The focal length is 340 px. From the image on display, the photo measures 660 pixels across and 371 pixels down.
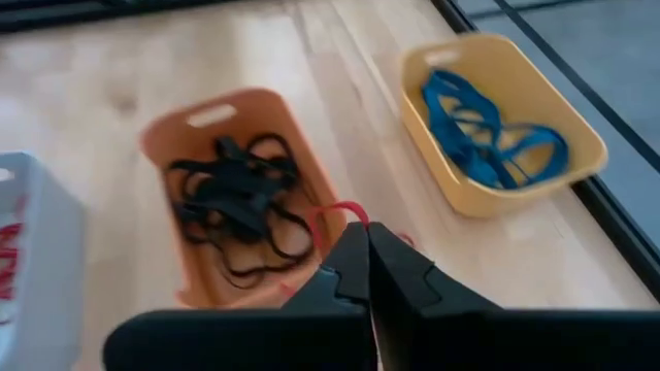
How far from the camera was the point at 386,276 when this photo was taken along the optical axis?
0.075 metres

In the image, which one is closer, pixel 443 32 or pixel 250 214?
pixel 250 214

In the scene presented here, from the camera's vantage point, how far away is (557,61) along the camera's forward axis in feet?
5.718

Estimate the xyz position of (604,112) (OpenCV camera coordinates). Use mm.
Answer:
(1296, -337, 1560)

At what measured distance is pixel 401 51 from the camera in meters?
0.495

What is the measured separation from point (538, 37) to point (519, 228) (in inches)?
77.49

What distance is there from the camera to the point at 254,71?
0.470 metres

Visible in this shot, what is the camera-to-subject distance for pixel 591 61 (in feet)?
5.715

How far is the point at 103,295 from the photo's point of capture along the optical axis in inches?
12.40

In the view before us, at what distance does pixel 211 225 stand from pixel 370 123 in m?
0.226

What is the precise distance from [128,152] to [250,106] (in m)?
0.169

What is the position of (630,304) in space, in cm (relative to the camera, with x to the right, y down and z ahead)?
(28.7, 11.4, 31.6)

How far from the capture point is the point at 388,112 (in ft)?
1.424

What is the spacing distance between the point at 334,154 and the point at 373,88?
0.122 meters

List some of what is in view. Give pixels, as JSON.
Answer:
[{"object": "thin red-pink band", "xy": [358, 208]}]

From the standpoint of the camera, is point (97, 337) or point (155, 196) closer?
point (97, 337)

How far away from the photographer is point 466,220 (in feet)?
1.178

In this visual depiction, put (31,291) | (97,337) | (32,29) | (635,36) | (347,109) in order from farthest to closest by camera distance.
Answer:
1. (635,36)
2. (32,29)
3. (347,109)
4. (97,337)
5. (31,291)
